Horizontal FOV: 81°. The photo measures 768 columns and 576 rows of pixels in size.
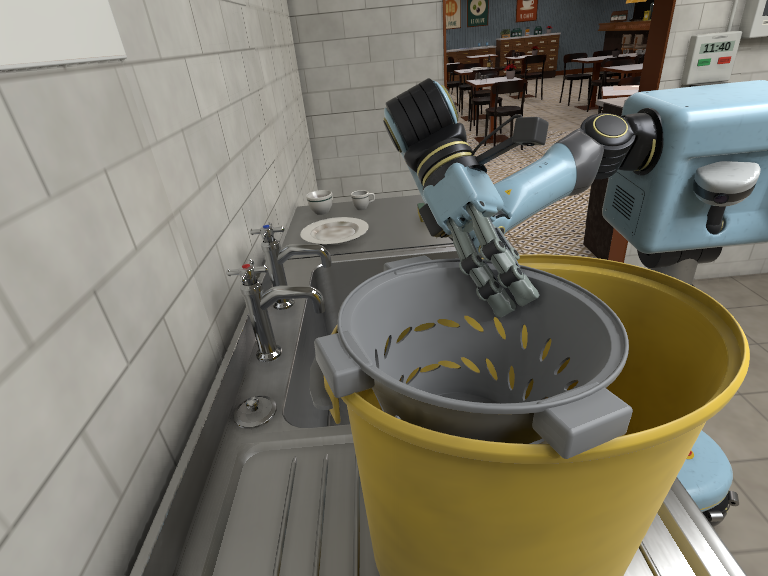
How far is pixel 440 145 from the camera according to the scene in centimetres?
46.0

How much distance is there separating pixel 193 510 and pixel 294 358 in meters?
0.315

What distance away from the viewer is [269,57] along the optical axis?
142.4 cm

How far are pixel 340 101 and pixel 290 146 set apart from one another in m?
0.565

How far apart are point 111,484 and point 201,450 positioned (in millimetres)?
144

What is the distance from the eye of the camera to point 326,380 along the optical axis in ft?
1.097

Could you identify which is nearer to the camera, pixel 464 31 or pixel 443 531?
pixel 443 531

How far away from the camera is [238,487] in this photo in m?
0.602

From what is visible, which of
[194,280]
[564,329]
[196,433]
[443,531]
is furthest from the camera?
[194,280]

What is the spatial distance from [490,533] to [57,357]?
1.309 ft

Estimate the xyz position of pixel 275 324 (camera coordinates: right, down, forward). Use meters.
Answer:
(-0.226, 0.076, 0.933)

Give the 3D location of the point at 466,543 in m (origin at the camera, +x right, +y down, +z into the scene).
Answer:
(0.061, 0.190, 0.333)

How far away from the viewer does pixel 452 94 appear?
10.671 metres

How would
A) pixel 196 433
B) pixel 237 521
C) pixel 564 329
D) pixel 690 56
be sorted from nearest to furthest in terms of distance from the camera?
pixel 564 329 < pixel 237 521 < pixel 196 433 < pixel 690 56

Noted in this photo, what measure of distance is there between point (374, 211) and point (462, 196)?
43.97 inches

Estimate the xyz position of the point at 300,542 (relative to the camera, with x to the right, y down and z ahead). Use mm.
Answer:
(-99, 301, 529)

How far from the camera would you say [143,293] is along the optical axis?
55.9 centimetres

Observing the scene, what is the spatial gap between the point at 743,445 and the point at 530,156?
13.911 feet

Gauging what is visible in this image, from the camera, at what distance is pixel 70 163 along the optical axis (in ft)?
1.470

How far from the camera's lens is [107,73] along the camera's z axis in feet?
1.729

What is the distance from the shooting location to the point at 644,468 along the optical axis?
1.008 feet

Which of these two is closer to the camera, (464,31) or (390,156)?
(390,156)

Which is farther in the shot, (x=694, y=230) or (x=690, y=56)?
(x=690, y=56)
